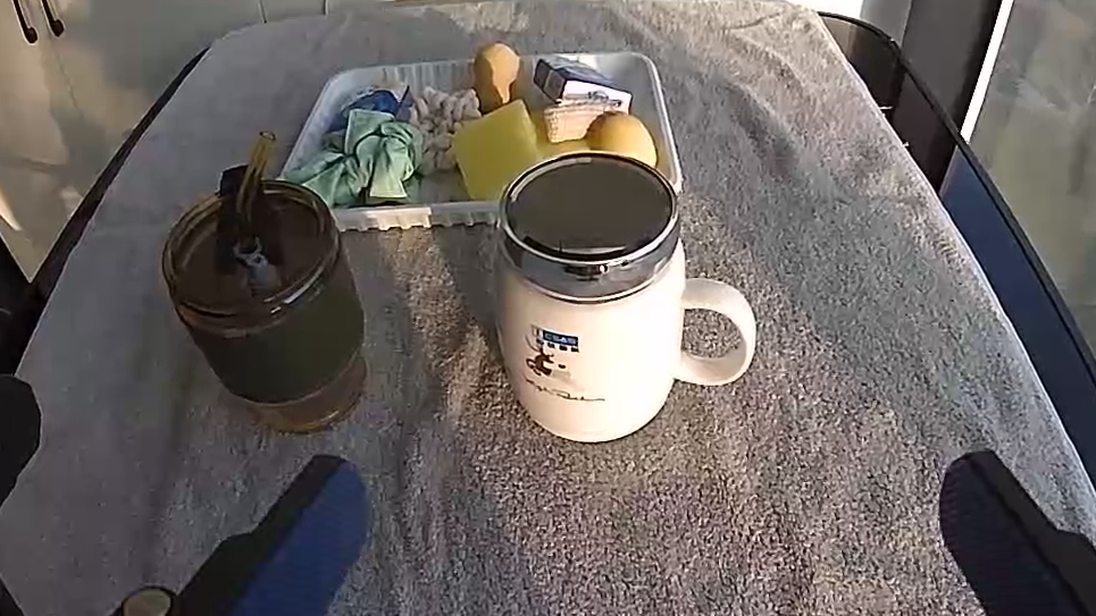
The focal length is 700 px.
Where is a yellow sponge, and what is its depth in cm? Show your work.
Pixel: (493, 145)
Edges: (458, 171), (536, 135)
Size in pixels = √((536 - 458)² + (171 - 135)²) = 86 px
Real size ≈ 5.6 cm
Depth = focal length · real size / size in pixels = 700 · 5.6 / 86 = 45.6 cm
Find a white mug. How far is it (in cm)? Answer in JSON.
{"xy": [594, 288], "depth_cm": 27.6}
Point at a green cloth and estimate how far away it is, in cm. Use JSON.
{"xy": [361, 161], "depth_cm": 42.6}
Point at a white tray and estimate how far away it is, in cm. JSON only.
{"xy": [436, 196], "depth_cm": 46.3}
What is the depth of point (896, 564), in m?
0.295
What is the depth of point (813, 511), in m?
0.316
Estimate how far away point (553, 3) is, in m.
0.711
